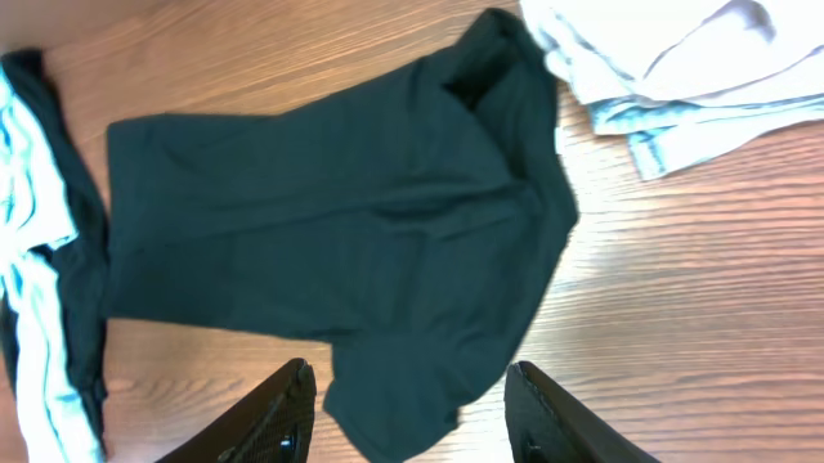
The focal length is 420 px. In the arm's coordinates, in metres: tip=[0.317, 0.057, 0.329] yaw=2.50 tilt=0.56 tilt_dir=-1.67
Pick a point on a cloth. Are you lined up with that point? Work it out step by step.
Cloth: at (353, 223)
Spot straight below the gripper: (514, 281)
Error right in the image ≈ -0.180 m
Error up in the image ≈ 0.060 m
Image right, in the arm's axes = (cos(yaw), sin(yaw)) = (cos(2.50), sin(2.50)) = (-0.801, 0.598)
Image up, in the arm's axes = (-sin(yaw), cos(yaw)) = (-0.598, -0.801)
Move = error right * image right + error up * image up = -0.180 * (-0.801, 0.598) + 0.060 * (-0.598, -0.801) = (0.108, -0.156) m
New position = tip + move = (0.317, 0.057) + (0.108, -0.156) = (0.425, -0.099) m
Distance to move = sqrt(0.108^2 + (-0.156)^2) = 0.190 m
Lined up (within 0.02 m)? 0.190 >= 0.02, so no
